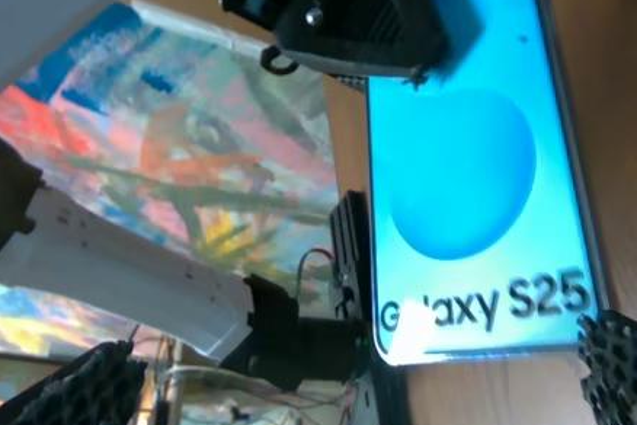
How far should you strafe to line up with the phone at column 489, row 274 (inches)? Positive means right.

+1.5

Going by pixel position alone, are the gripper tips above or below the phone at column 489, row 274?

below

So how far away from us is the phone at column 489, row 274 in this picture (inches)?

4.6

